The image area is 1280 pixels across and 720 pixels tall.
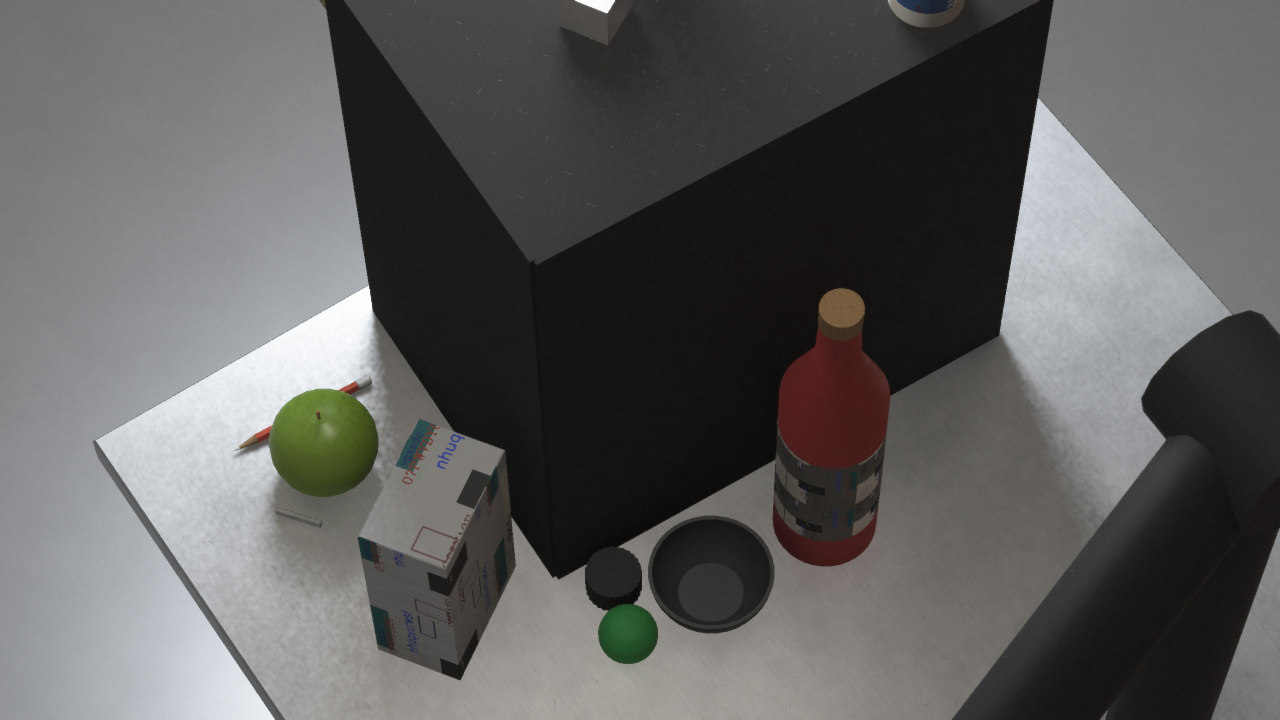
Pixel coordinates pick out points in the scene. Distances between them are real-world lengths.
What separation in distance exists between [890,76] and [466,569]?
458mm

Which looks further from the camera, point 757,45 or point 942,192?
point 942,192

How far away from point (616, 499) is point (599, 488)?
0.108 ft

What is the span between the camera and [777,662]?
2385 mm

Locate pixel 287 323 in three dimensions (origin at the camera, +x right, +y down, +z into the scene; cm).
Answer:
(-35.1, -3.6, 332.7)

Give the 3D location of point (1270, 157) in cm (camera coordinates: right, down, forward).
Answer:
(64.5, -20.7, 341.5)

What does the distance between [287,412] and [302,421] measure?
17 millimetres

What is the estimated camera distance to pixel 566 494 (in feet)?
7.604

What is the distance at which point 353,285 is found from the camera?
3349mm

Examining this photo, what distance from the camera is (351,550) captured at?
2.434m

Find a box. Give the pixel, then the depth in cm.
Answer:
(438, 548), 223.5 cm

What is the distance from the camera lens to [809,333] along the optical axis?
2334mm

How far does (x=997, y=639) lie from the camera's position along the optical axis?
239.3cm

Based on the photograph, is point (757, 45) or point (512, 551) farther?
point (512, 551)

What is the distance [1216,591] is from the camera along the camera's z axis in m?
1.857

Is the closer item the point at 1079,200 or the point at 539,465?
the point at 539,465

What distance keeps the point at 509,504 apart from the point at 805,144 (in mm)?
381

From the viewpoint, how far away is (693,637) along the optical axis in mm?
2396
